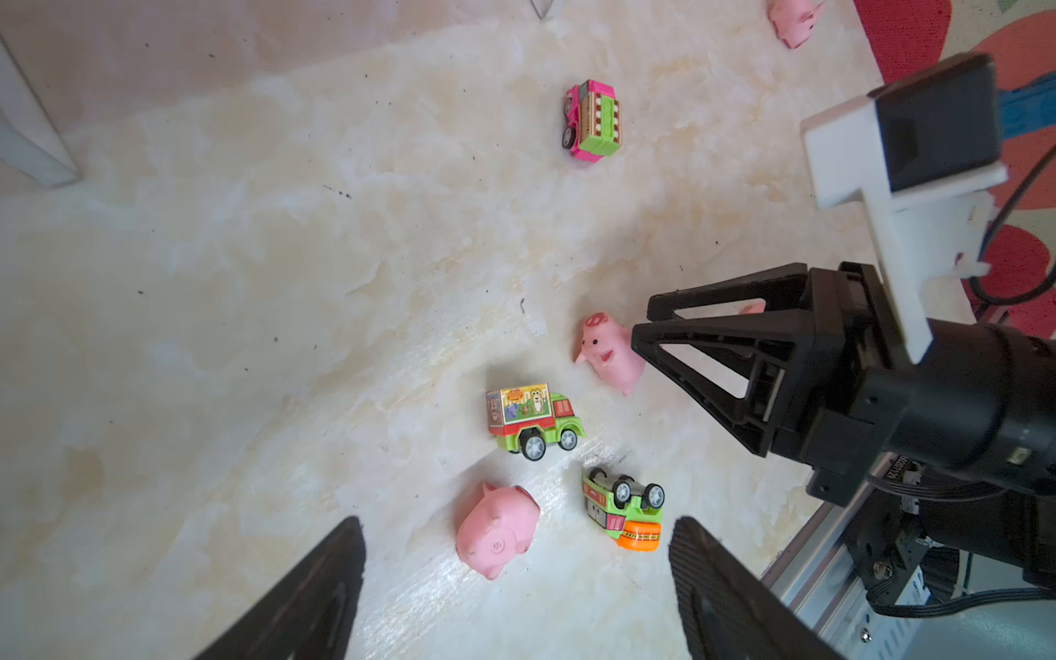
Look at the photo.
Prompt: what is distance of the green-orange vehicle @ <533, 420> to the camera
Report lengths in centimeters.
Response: 20.0 cm, roughly.

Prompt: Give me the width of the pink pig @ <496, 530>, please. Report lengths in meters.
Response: Probably around 0.034 m.

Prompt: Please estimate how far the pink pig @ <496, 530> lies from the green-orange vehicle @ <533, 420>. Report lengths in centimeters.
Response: Around 5.4 cm.

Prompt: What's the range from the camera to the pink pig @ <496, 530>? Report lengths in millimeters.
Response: The camera is 185 mm from the pink pig @ <496, 530>.

